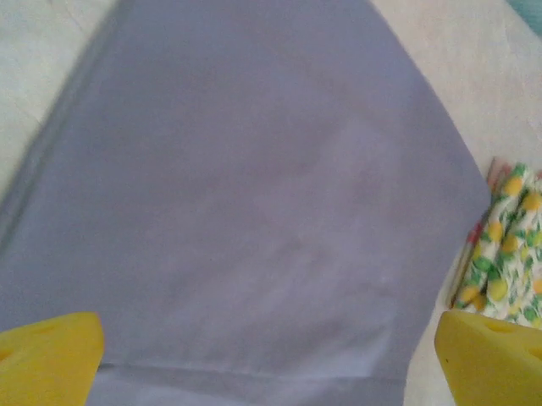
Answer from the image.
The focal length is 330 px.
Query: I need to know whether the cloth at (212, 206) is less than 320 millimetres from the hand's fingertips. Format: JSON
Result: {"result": true}
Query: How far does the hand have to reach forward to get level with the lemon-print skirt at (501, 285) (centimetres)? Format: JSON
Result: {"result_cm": 21.8}
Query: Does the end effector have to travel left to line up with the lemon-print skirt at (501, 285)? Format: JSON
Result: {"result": false}
